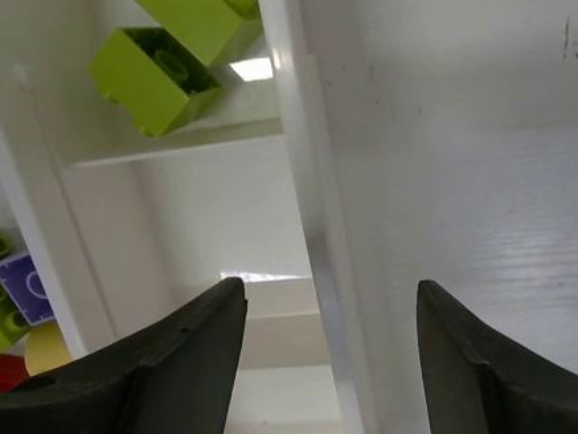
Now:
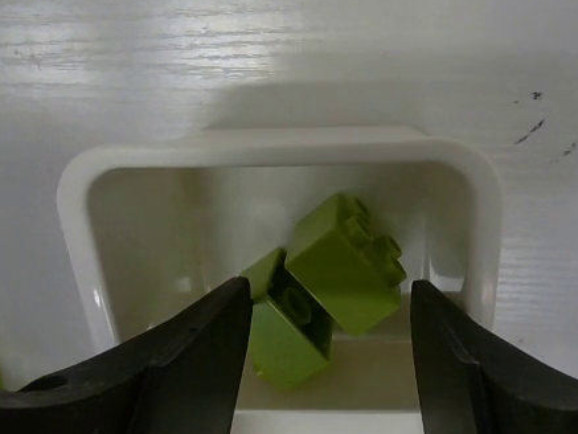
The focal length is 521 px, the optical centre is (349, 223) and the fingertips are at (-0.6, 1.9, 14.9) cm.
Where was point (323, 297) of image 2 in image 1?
[186, 37]
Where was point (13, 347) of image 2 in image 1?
out of view
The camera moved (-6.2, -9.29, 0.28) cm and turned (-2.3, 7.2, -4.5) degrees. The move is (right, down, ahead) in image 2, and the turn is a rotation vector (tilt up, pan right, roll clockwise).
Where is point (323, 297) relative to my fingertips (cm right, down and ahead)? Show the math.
Same point in image 1: (186, 37)
Lens distortion: small
With the camera's turn undone = (186, 37) rotated by (2.3, -7.2, 4.5) degrees = (125, -12)
Parallax in y = -12 - 297 = -309 px
Pixels from centre = -12 - 223 = -235 px
Depth = (focal length * move down - pixels from centre * move ahead) / parallax = (521 * (-9.29) - (-235) * 0.28) / (-309) = (-4840.09 - (-65.8)) / (-309) = -4774.29 / (-309) = 15.5 cm
Right of the camera = (x - centre x) * depth / focal length = (323 - 349) * 15.5 / 521 = -0.8 cm
Down from the camera = (y - centre y) * depth / focal length = (297 - 223) * 15.5 / 521 = 2.2 cm
From the fingertips = (right, down, depth) - fingertips = (-0.8, 2.2, 15.5) - (-0.6, 1.9, 14.9) = (-0.2, 0.3, 0.6) cm
Between the fingers? yes
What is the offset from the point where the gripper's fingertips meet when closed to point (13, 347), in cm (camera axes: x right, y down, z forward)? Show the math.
Same point in image 1: out of view, so can't triangulate
Depth by eye ~ 20.6 cm
Right of the camera ~ -13.4 cm
Down from the camera ~ 5.0 cm
From the fingertips = (right, down, depth) - fingertips = (-13.4, 5.0, 20.6) - (-0.6, 1.9, 14.9) = (-12.8, 3.1, 5.7) cm
Between the fingers? no
